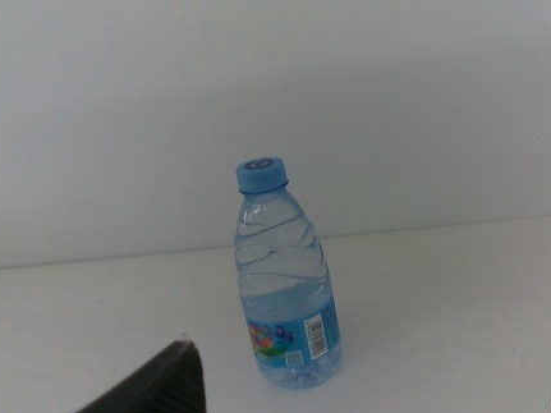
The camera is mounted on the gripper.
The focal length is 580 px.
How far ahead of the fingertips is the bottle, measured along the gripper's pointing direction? 0.247 m.
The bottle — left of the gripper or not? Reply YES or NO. YES.
